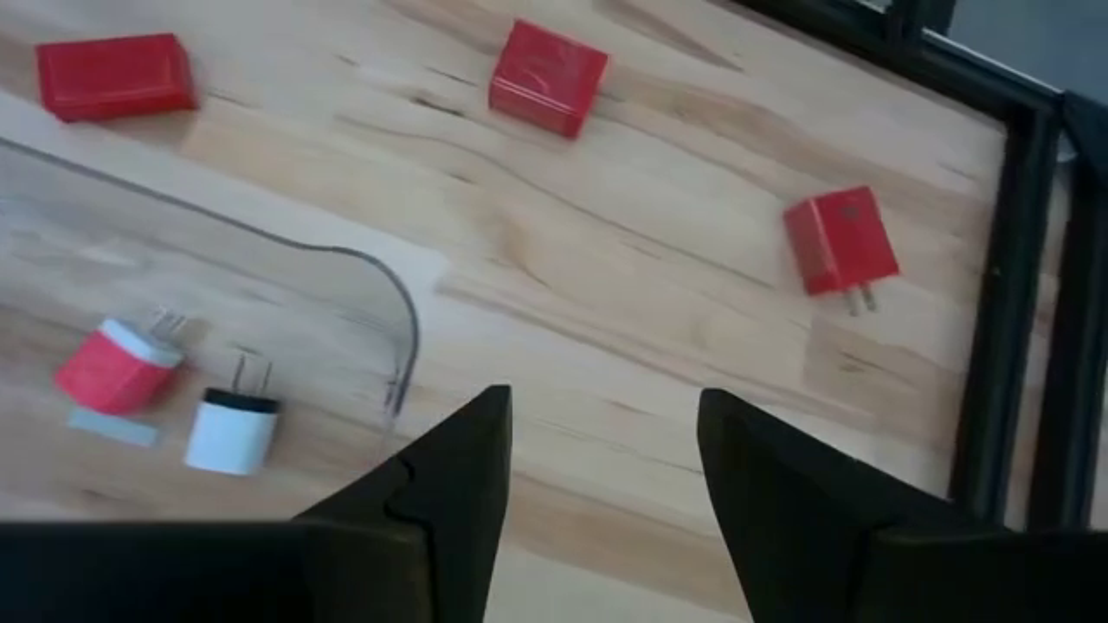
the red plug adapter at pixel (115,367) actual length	2.3 inches
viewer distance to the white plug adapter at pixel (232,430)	9.8 inches
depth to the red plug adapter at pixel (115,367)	9.5 inches
